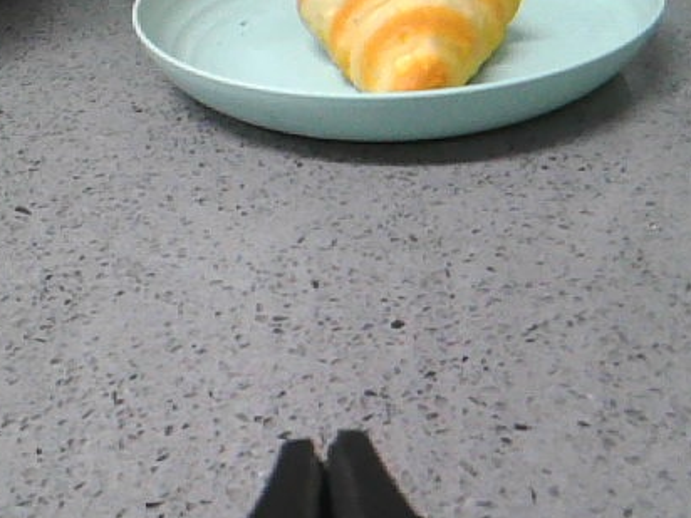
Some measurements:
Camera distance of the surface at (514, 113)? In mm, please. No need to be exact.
263
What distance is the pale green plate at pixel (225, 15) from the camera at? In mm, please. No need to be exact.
368
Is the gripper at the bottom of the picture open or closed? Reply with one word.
Closed
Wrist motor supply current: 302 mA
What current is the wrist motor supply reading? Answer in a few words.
302 mA
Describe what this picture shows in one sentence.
A golden-brown, croissant-like pastry sits on a pale blue-green plate on a speckled grey surface, with the dark tips of a gripper at the bottom edge.
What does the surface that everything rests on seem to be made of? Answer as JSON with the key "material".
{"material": "speckled stone or terrazzo"}
